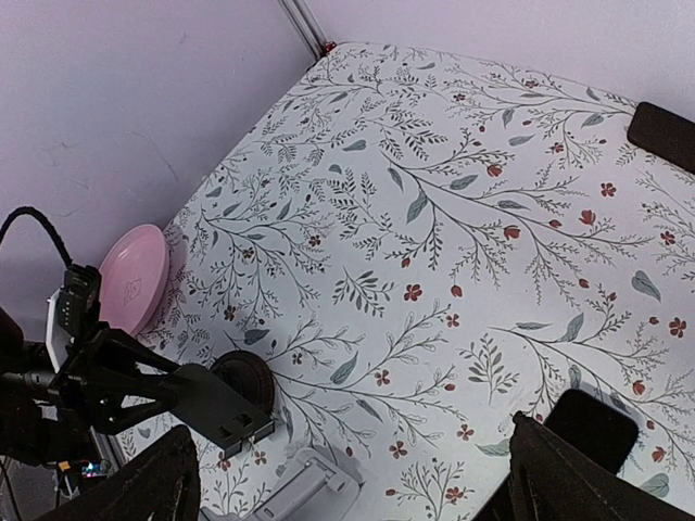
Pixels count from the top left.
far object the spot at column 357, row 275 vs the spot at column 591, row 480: The spot at column 357, row 275.
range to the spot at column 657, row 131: 276 millimetres.
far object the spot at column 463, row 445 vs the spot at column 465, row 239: The spot at column 465, row 239.
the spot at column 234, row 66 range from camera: 557 millimetres.
